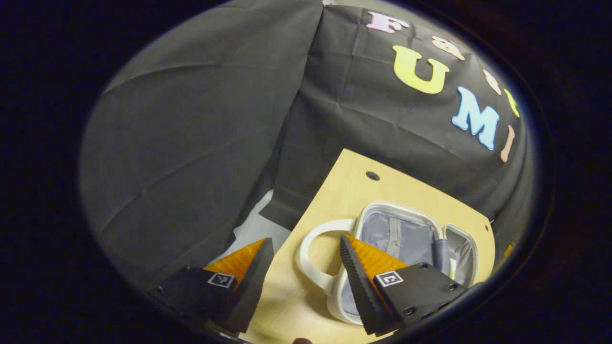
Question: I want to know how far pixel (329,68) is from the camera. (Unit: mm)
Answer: 757 millimeters

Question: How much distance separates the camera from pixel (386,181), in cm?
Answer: 62.9 centimeters

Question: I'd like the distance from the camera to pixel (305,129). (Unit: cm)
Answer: 105.2 centimeters

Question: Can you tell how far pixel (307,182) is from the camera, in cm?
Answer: 127.3 centimeters

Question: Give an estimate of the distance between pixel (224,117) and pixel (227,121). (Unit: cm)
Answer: 2.8 centimeters

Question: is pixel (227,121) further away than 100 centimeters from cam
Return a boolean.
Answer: false

